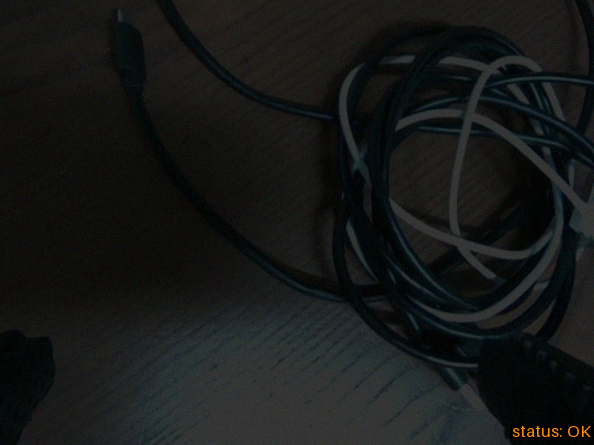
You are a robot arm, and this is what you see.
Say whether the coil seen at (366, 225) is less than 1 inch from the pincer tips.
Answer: no
